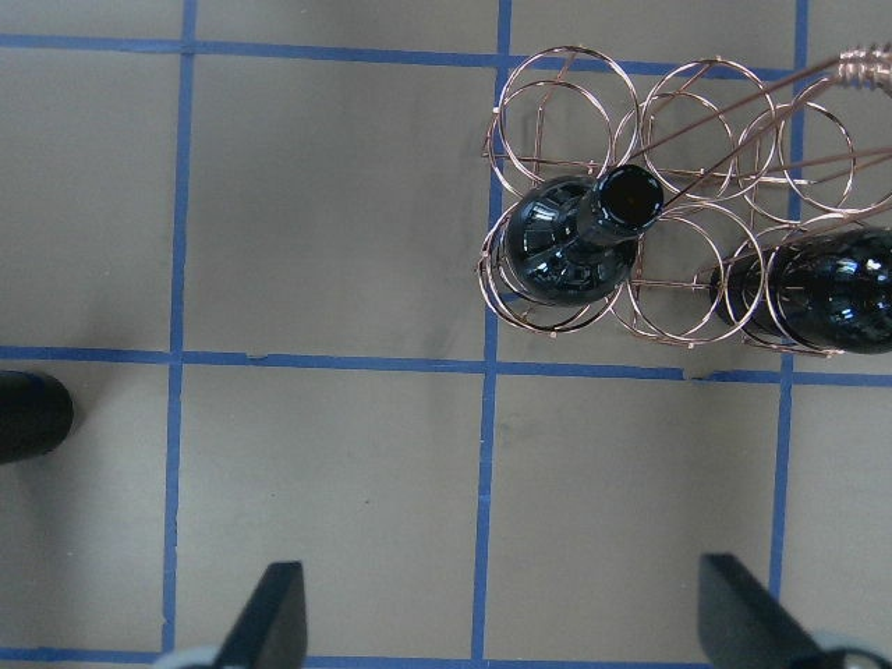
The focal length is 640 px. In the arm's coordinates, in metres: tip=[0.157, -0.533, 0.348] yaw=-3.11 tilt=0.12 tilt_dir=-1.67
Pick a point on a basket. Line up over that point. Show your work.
Basket: at (697, 140)
Where the gripper would land: (460, 419)
Error right in the image ≈ 0.190 m
Error up in the image ≈ 0.217 m
Image right, in the arm's axes = (cos(yaw), sin(yaw)) = (cos(-3.11), sin(-3.11)) = (-1.000, -0.032)
Image up, in the arm's axes = (-sin(yaw), cos(yaw)) = (0.032, -1.000)
Move = error right · image right + error up · image up = 0.190 · (-1.000, -0.032) + 0.217 · (0.032, -1.000) = (-0.183, -0.223) m
Target = tip + move = (0.157, -0.533) + (-0.183, -0.223) = (-0.026, -0.756) m
Length of the move = √((-0.183)² + (-0.223)²) = 0.288 m
Lined up already (within 0.02 m)? 0.288 ≥ 0.02, so no
